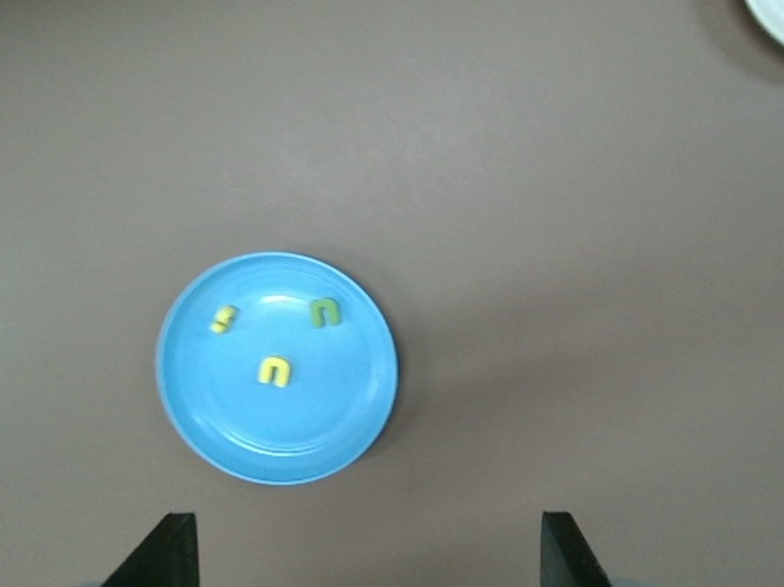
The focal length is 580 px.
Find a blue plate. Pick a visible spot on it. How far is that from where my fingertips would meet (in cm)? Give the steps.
Where the fingertips would meet: at (372, 523), depth ≈ 16.4 cm
Blue plate: at (278, 358), depth ≈ 49.3 cm
Forward = object depth - fingertip depth = 49.3 - 16.4 = 32.9 cm
Right of the fingertips ≈ -10.0 cm
Down from the fingertips ≈ -1.6 cm
Straight-line distance = √(forward² + right² + down²) = √(32.9² + (-10.0)² + (-1.6)²) = 34.4 cm
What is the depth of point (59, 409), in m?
0.509
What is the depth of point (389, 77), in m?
0.471
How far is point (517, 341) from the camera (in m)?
0.501
